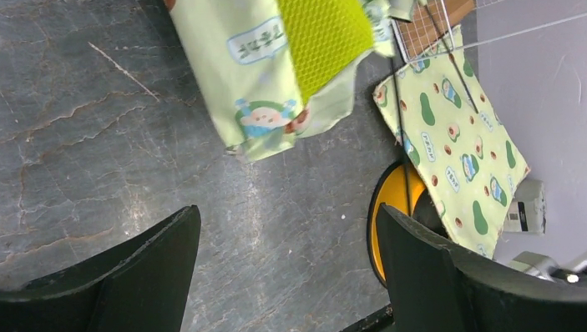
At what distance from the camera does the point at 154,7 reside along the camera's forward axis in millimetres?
316

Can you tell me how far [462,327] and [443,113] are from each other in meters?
0.581

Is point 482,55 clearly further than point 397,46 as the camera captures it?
Yes

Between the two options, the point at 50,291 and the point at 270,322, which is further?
the point at 270,322

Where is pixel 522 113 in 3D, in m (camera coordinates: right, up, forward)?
(0.484, 0.111, 0.759)

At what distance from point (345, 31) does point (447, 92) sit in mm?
444

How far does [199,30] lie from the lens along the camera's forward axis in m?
0.243

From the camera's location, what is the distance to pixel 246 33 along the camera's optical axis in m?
0.239

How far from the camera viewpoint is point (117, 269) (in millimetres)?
82

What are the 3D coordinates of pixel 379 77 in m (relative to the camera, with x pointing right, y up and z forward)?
(0.128, 0.131, 0.536)

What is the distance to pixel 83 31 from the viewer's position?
0.279 m

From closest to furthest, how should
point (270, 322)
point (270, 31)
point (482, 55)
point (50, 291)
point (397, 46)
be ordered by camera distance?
point (50, 291)
point (270, 31)
point (270, 322)
point (397, 46)
point (482, 55)

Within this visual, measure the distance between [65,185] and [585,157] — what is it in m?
0.845

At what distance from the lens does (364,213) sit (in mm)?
510

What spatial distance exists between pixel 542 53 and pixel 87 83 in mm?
811

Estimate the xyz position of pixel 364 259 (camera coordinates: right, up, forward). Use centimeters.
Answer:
(10.0, -13.2, 50.9)

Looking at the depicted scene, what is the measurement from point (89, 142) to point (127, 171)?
1.44 inches

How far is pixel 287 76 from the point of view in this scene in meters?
0.251

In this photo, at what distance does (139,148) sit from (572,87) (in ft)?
2.575

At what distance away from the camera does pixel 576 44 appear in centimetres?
67.9

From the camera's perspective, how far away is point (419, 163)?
51.8 centimetres

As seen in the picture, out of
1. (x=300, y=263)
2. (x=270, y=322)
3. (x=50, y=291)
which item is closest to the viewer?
(x=50, y=291)
